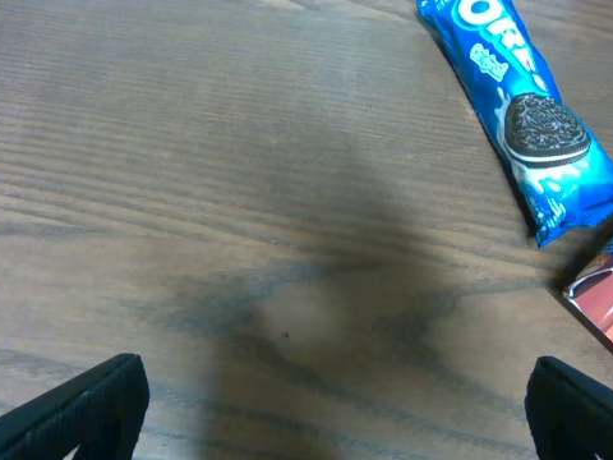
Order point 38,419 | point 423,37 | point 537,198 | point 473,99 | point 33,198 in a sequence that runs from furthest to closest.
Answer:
1. point 423,37
2. point 473,99
3. point 33,198
4. point 537,198
5. point 38,419

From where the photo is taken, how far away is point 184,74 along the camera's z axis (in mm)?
260

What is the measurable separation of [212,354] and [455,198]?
14.8 centimetres

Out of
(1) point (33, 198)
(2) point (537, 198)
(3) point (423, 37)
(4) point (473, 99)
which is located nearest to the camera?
(2) point (537, 198)

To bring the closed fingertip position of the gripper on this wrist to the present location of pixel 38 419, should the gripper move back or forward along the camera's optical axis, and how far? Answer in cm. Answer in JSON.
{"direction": "back", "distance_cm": 2.8}

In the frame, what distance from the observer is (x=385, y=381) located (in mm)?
185

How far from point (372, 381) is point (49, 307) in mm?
154

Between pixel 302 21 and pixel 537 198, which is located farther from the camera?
pixel 302 21

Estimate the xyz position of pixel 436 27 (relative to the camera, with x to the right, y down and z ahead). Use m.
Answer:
(0.085, -0.132, 0.265)

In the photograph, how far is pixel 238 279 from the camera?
0.206 meters

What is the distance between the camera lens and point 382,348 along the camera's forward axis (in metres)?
0.191

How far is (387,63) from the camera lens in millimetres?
265

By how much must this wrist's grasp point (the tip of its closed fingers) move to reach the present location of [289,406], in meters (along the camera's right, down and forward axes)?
(-0.013, 0.043, 0.086)

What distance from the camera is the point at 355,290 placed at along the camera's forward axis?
0.666ft

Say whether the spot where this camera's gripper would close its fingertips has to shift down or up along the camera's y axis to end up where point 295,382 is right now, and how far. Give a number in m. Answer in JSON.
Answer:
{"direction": "down", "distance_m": 0.034}

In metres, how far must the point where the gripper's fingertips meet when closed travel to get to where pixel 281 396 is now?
0.098

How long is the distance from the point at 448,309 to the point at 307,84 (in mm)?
157

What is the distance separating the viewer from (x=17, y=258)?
0.210m

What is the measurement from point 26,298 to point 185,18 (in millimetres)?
197

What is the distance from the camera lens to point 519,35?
21.8 cm

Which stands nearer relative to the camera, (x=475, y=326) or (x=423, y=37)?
(x=475, y=326)

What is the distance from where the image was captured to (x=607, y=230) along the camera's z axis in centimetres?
21.5

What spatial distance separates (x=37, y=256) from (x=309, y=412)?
15.2 cm

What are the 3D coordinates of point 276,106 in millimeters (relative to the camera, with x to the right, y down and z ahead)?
(-18, -74, 250)

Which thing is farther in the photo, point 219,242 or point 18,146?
point 18,146

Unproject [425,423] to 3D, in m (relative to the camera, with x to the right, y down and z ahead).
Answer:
(0.052, 0.085, 0.178)
